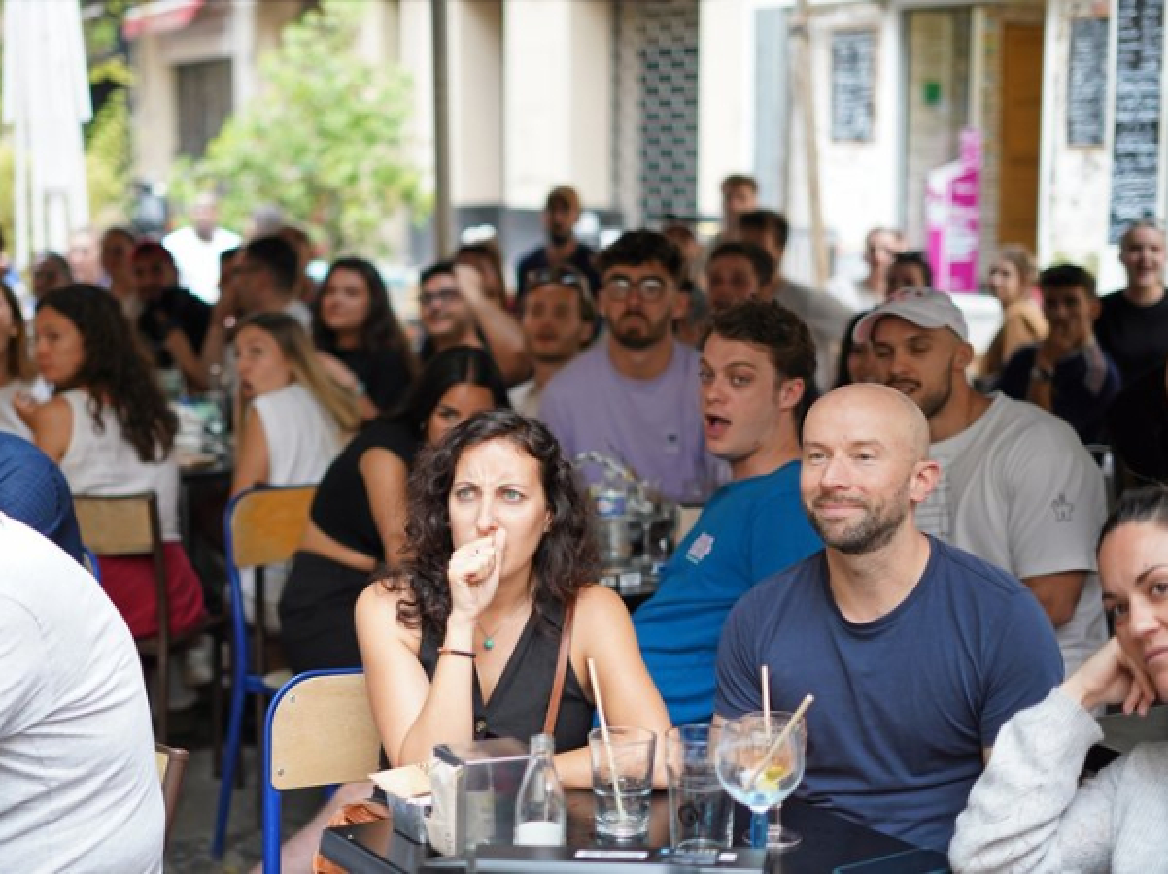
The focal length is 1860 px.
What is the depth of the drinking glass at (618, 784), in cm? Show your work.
Endpoints: (622, 727), (622, 842)
Real span: about 17.2 cm
Apparent span = 842 - 727 = 115 px
Depth = focal length * real span / apparent span = 1860 * 17.2 / 115 = 278.2 cm
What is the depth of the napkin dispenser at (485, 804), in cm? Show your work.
Endpoints: (472, 741), (472, 852)
Real span: about 15.8 cm
Apparent span = 852 - 741 = 111 px
Depth = focal length * real span / apparent span = 1860 * 15.8 / 111 = 264.8 cm
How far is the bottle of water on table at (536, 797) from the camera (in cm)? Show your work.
Endpoints: (543, 733), (539, 848)
Real span: about 16.5 cm
Apparent span = sqrt((543 - 539)^2 + (848 - 733)^2) = 115 px
Depth = focal length * real span / apparent span = 1860 * 16.5 / 115 = 266.9 cm
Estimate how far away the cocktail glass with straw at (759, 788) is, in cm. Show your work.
Endpoints: (756, 714), (756, 847)
Real span: about 19.3 cm
Apparent span = 847 - 714 = 133 px
Depth = focal length * real span / apparent span = 1860 * 19.3 / 133 = 269.9 cm
